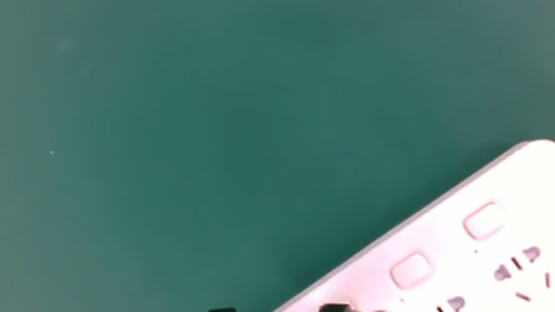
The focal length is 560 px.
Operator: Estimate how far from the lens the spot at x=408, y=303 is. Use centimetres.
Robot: 27.0 cm
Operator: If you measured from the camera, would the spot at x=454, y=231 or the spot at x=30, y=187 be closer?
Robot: the spot at x=454, y=231
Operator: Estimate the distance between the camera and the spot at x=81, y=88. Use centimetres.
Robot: 32.4 cm
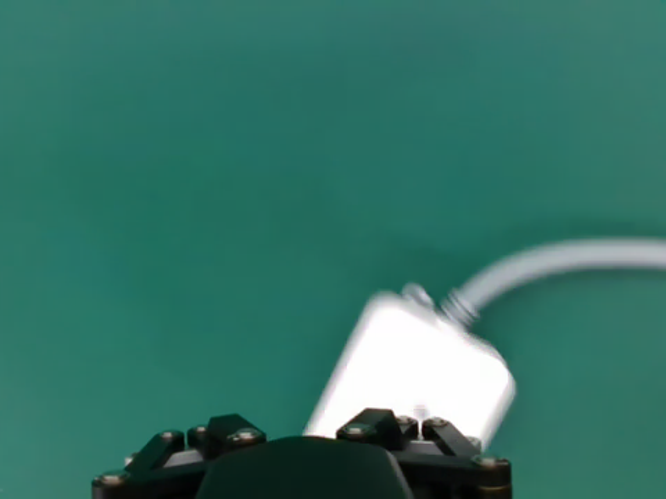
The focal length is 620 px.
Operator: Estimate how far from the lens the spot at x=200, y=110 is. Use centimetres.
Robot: 33.5 cm
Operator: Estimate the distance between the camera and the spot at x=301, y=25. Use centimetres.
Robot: 32.5 cm
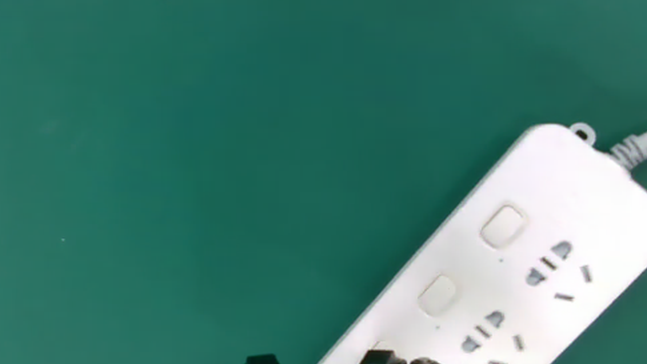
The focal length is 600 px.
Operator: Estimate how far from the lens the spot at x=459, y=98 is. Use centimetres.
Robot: 29.7 cm
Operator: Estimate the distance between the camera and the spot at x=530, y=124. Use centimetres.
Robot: 29.0 cm
